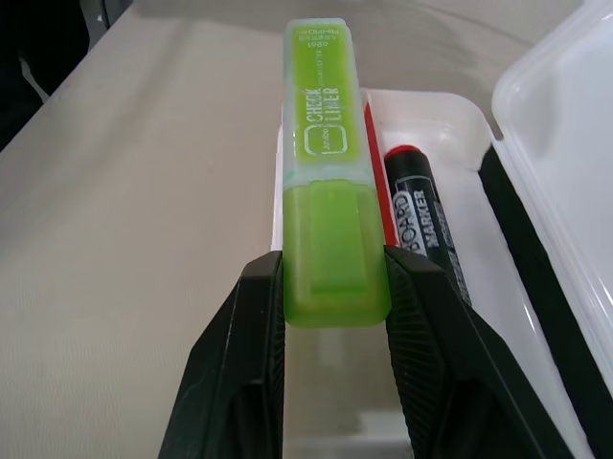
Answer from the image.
- depth to the point at 62,184: 158 mm
- depth of the point at 599,399: 111 mm
- viewer distance to the point at 197,55: 216 mm
- the point at 607,323 distance from viewpoint: 115 mm
- camera depth of the point at 568,312: 124 mm
